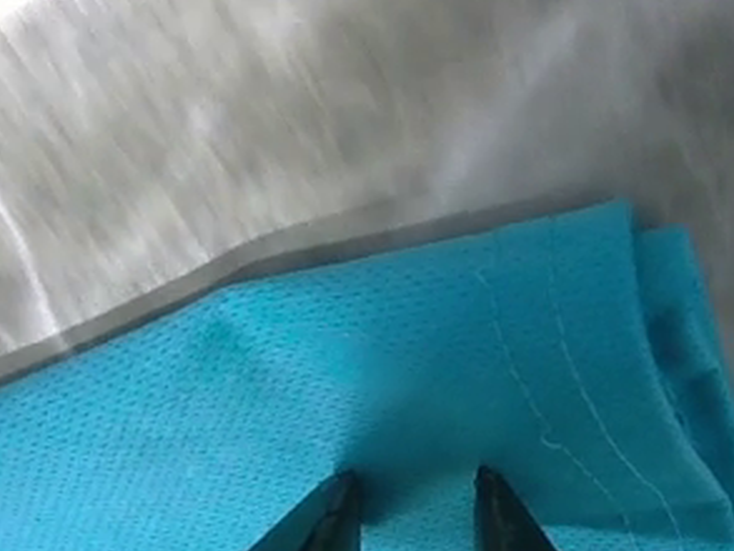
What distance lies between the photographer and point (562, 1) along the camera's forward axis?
11.4 centimetres

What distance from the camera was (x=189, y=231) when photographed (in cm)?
13.3

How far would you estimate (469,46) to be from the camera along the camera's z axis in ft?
0.39

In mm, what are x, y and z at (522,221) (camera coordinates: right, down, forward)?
(20, -7, 127)

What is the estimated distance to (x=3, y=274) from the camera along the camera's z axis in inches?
5.50

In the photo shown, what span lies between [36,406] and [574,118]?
8.8 cm

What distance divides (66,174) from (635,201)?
0.07 metres

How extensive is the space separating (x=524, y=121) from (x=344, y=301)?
34 mm

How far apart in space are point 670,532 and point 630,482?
0.01 m

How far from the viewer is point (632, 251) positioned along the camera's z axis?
0.12 meters

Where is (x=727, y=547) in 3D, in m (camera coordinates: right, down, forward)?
(0.055, 0.041, 0.142)

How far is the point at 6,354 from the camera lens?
0.478ft

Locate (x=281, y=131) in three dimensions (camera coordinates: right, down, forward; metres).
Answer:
(-0.010, -0.018, 0.126)

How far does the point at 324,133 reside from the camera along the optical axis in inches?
4.92

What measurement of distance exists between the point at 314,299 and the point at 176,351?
0.88 inches

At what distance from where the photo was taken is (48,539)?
0.518 ft

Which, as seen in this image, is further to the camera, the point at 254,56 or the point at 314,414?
the point at 314,414

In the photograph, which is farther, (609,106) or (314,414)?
(314,414)

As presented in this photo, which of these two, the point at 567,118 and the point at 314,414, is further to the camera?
the point at 314,414

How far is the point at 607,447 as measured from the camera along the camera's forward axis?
0.14 m
